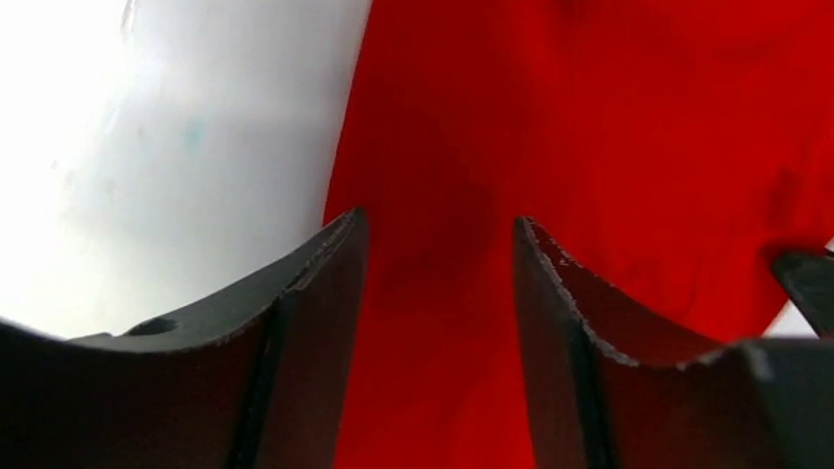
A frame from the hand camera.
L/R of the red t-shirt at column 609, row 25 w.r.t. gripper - Right
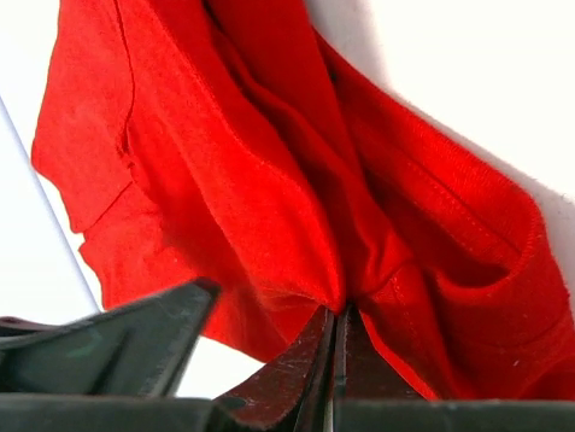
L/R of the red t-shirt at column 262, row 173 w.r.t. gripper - Left
